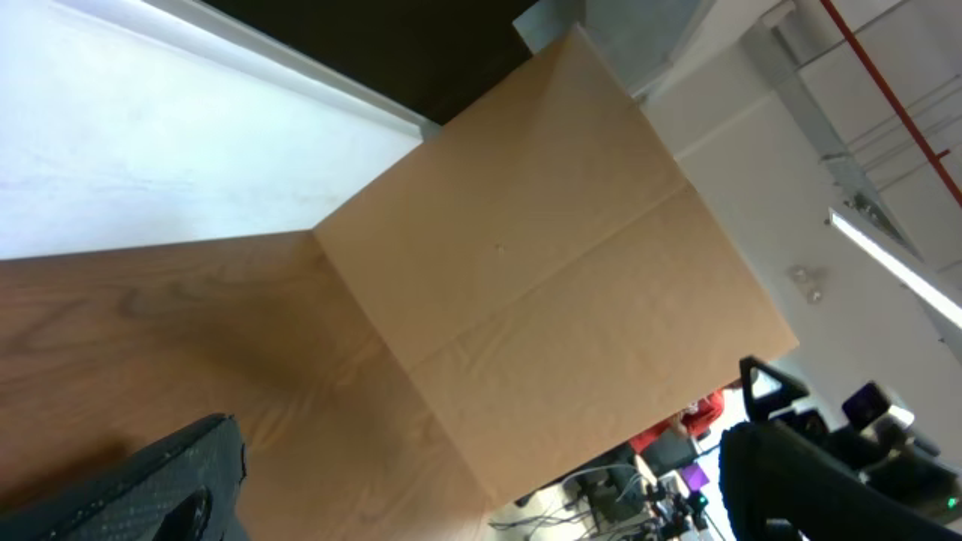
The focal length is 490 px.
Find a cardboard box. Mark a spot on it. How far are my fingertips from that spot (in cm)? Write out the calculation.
Where the fingertips would meet: at (479, 444), depth: about 9.5 cm
Cardboard box: at (552, 284), depth: about 109.5 cm
Forward = object depth - fingertip depth = 109.5 - 9.5 = 100.0 cm
Right of the fingertips: about 15.4 cm
Down from the fingertips: about -0.4 cm
Straight-line distance = sqrt(forward^2 + right^2 + down^2) = sqrt(100.0^2 + 15.4^2 + (-0.4)^2) = 101.2 cm
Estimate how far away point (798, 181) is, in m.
3.202
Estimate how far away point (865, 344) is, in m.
3.241
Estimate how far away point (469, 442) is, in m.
1.192
